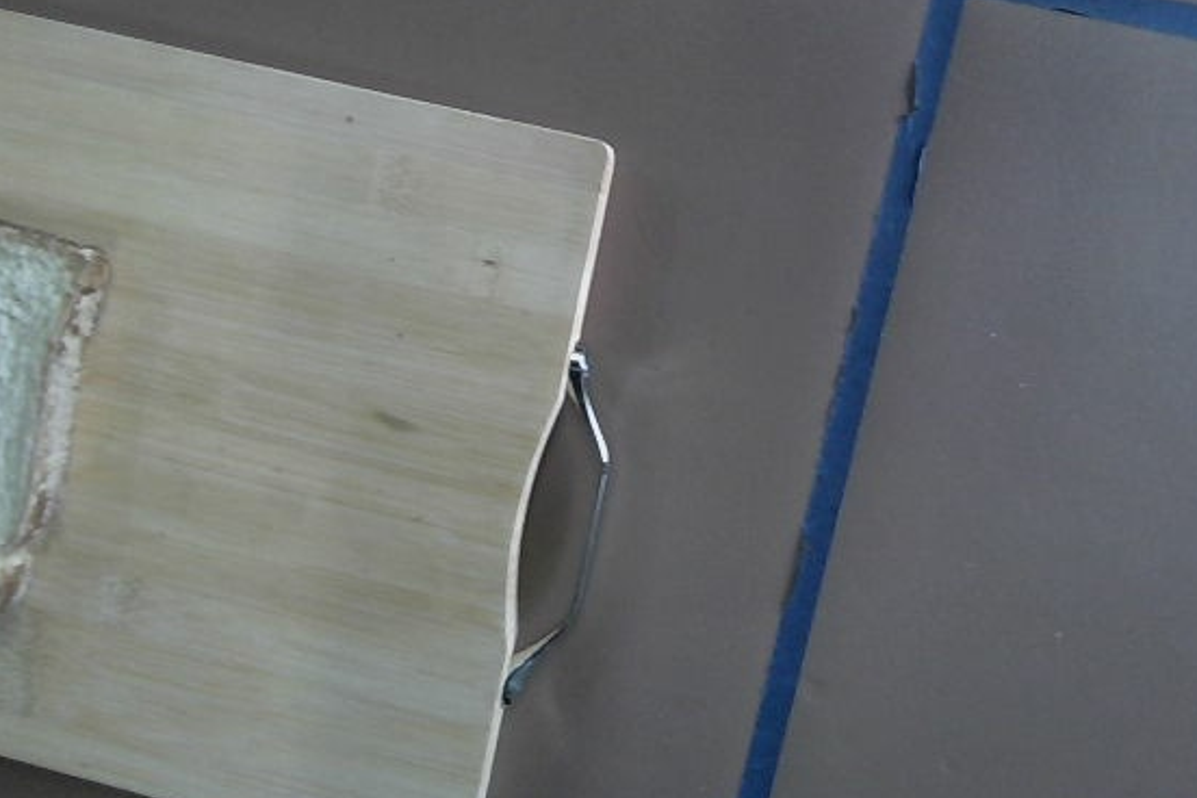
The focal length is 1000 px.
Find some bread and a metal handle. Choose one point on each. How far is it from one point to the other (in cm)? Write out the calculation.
Bread: pixel (22, 289), depth ≈ 31.5 cm
Metal handle: pixel (523, 660), depth ≈ 32.9 cm
Gap across the image ≈ 19.8 cm
Depth gap = 32.9 − 31.5 = 1.4 cm
Distance = √(gap across the image² + depth gap²) = √(19.8² + 1.4²) = 19.8 cm
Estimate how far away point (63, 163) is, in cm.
31.9
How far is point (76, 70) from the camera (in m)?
0.317
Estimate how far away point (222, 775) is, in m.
0.327
